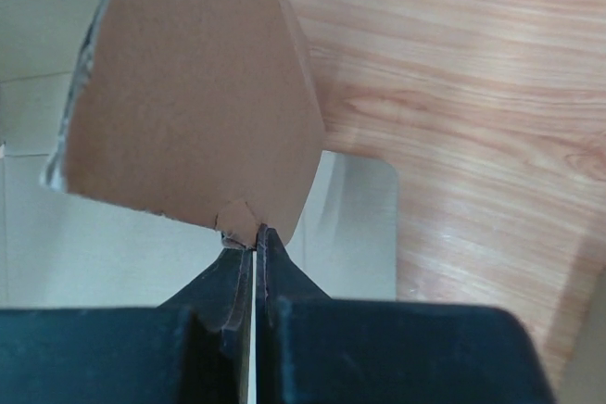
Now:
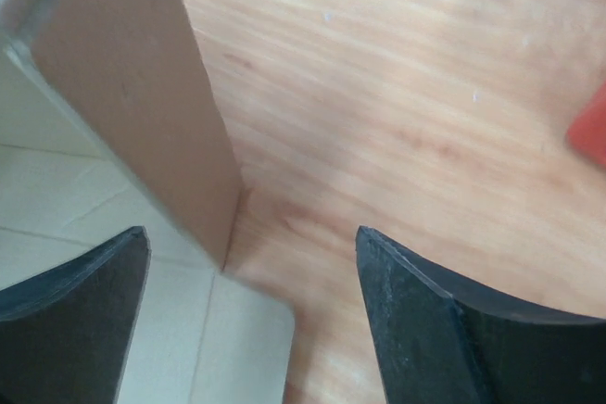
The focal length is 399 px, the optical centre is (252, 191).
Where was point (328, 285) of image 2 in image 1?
[406, 158]
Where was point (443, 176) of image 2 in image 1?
[516, 18]
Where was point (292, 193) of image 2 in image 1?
[353, 74]
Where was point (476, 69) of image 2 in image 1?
out of view
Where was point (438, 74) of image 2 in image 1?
out of view
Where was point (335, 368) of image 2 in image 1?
[425, 232]
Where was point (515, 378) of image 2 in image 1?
on the gripper
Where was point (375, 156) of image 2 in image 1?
[437, 13]
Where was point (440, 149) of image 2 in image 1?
out of view
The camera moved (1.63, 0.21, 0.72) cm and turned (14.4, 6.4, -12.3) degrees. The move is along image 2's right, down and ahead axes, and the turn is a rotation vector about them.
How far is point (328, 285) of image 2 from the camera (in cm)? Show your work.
In image 1: (406, 158)
Lens distortion: small
With the camera's turn undone = (406, 158) rotated by (-14.4, -6.4, 12.3) degrees = (352, 286)
Parallax in x = 352 - 328 = 24 px
Pixels from centre = 352 - 252 = 100 px
Depth = (focal length * move right - pixels from centre * move ahead) / parallax = (399 * 1.63 - 100 * 0.72) / 24 = (650.37 - 72) / 24 = 578.37 / 24 = 24.1 cm
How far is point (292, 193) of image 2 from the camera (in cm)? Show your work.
In image 1: (353, 74)
Lens distortion: small
With the camera's turn undone = (353, 74) rotated by (-14.4, -6.4, 12.3) degrees = (315, 196)
Parallax in x = 315 - 292 = 23 px
Pixels from centre = 315 - 252 = 63 px
Depth = (focal length * move right - pixels from centre * move ahead) / parallax = (399 * 1.63 - 63 * 0.72) / 23 = (650.37 - 45.36) / 23 = 605.01 / 23 = 26.3 cm
